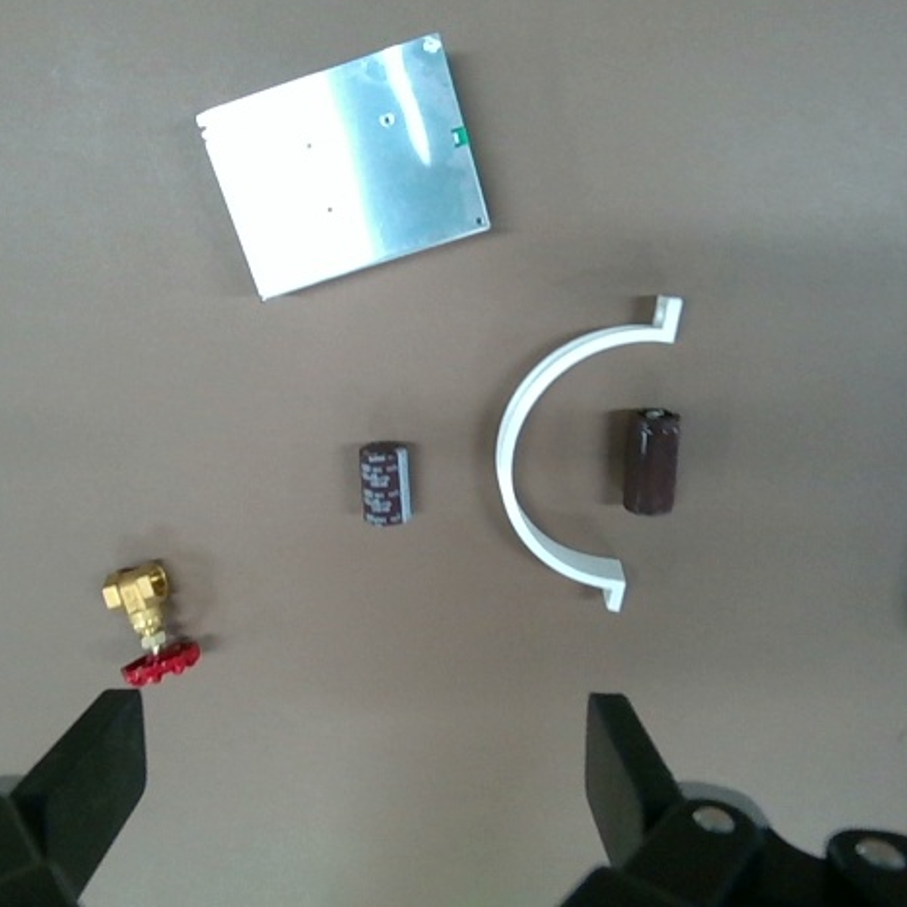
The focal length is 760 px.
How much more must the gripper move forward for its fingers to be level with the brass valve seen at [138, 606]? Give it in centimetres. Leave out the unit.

32

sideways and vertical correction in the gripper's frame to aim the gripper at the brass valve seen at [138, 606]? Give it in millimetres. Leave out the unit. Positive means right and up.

[-168, -68]

